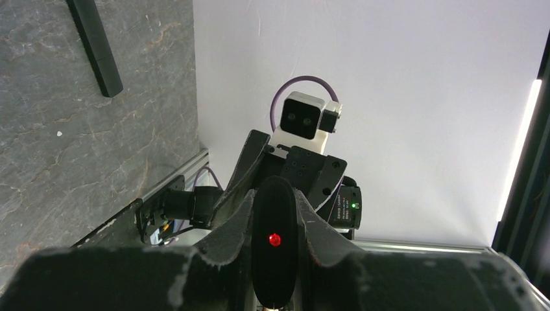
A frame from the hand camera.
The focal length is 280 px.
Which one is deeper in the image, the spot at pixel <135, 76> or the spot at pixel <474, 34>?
the spot at pixel <474, 34>
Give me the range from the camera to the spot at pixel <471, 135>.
roughly 80.3 cm
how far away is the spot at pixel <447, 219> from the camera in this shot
roughly 88.9 cm
